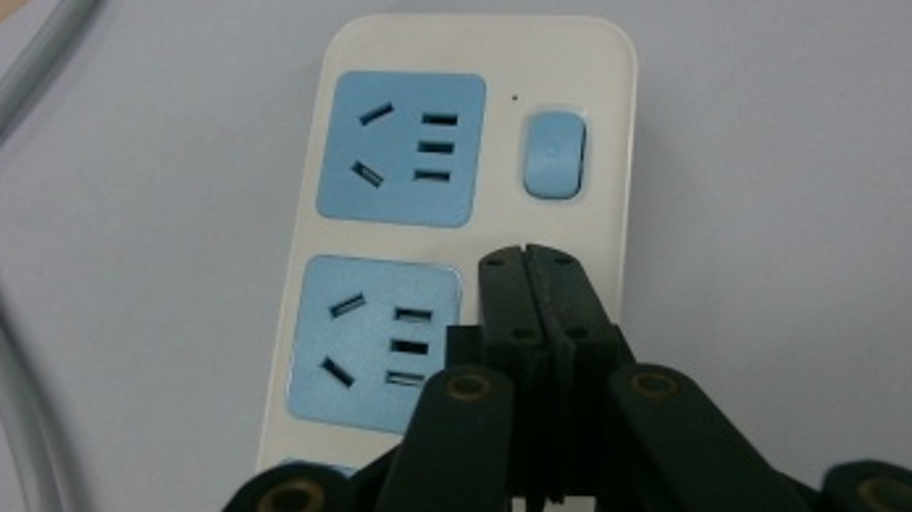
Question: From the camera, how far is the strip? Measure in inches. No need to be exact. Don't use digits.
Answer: Five inches.

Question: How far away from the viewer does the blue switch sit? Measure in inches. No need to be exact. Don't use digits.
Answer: Four inches.

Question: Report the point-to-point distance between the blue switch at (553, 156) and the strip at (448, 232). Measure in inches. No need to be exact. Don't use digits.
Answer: One inch.

